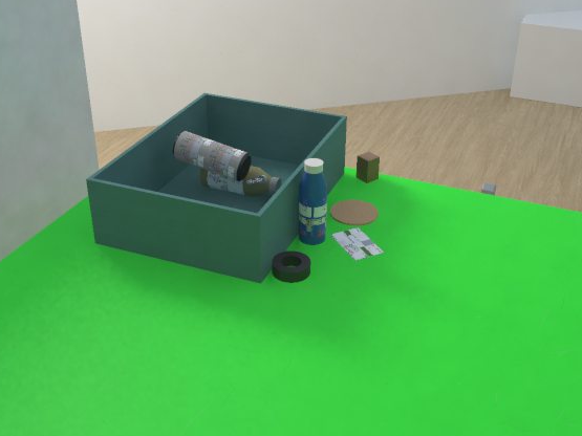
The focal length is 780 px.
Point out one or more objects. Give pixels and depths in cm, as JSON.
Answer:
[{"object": "coaster", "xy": [353, 213], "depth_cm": 137.5}, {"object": "can", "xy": [212, 155], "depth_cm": 136.2}, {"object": "block", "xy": [367, 167], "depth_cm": 146.1}]

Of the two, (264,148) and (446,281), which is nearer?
(446,281)

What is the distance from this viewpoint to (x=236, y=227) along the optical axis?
1163 mm

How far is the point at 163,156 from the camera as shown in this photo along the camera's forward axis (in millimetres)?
1432

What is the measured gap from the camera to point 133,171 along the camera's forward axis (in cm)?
134.7

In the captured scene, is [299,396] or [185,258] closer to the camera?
[299,396]

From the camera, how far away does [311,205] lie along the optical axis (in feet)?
4.112

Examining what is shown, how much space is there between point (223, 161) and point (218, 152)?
2.0 centimetres

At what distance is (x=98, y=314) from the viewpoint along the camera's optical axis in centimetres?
112.9

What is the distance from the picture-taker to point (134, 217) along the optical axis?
4.040 ft

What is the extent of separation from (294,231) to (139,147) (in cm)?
30.8

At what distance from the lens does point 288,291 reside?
3.869 feet

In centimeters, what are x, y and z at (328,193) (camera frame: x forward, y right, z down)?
(144.3, 7.0, -4.6)

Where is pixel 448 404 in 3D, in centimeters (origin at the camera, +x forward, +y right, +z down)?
(97.6, 19.8, 23.4)

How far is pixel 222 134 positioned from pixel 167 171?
0.169 metres

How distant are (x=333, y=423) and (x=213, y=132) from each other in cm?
79.0

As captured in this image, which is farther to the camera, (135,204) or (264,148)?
(264,148)

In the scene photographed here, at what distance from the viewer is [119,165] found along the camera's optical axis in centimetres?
129.9
